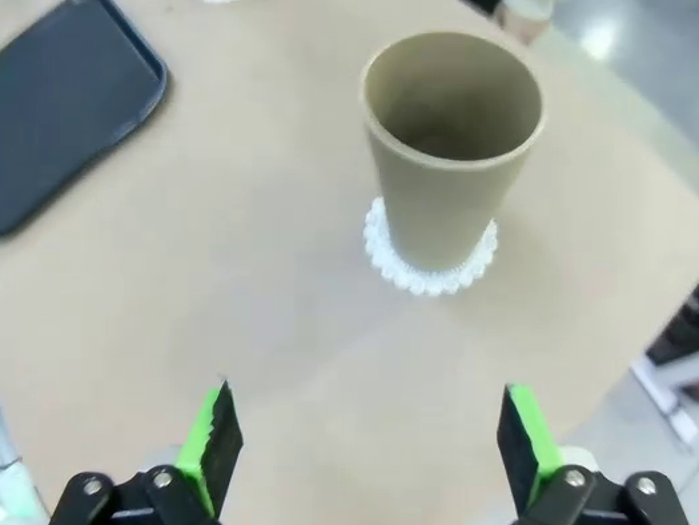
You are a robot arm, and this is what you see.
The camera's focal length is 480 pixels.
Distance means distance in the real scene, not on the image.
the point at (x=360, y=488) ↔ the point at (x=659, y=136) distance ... 164.2 centimetres
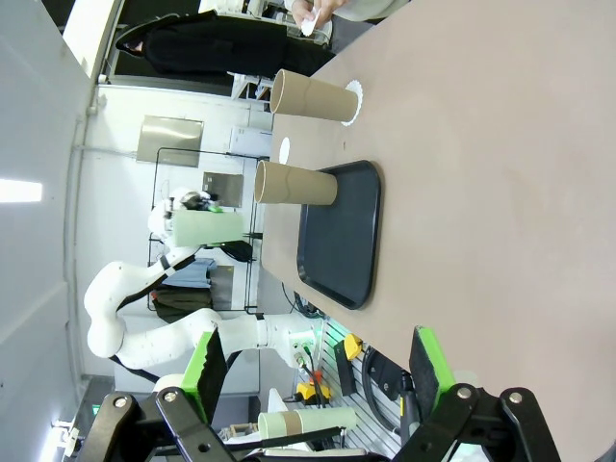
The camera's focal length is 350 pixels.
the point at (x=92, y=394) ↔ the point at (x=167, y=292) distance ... 183.2 centimetres
